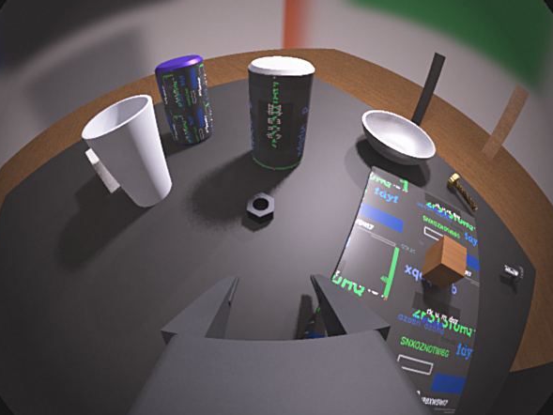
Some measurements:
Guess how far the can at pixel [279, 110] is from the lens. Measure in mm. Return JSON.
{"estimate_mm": 183}
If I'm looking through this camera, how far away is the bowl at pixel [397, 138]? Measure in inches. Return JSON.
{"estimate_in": 12.0}
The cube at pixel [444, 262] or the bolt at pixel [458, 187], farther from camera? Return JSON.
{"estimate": "bolt"}
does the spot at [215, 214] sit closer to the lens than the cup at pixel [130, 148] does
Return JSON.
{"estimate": false}
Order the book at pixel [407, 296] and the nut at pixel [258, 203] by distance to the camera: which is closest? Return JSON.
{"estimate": "book"}
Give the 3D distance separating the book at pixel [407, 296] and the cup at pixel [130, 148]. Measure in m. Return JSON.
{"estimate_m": 0.270}
